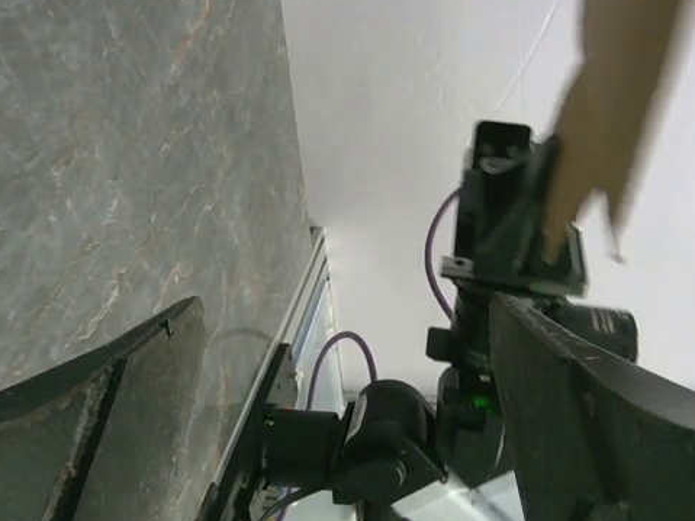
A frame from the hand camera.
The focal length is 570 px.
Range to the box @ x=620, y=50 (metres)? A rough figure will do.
The z-distance from the camera to the box @ x=620, y=50 is 0.18 m.
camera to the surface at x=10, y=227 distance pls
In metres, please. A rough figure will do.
The camera is separated from the surface at x=10, y=227 by 0.21 m.
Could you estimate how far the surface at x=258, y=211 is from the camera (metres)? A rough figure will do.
The range from the camera to the surface at x=258, y=211 is 0.49 m.
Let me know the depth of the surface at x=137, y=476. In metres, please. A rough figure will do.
From where the picture was taken, the surface at x=137, y=476 is about 0.10 m away.
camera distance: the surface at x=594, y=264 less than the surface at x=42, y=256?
no
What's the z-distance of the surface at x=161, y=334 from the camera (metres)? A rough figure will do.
Along the camera's viewing axis, the surface at x=161, y=334 is 0.12 m out.
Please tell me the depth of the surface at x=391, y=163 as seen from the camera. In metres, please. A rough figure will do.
In camera coordinates, the surface at x=391, y=163 has a depth of 0.66 m.
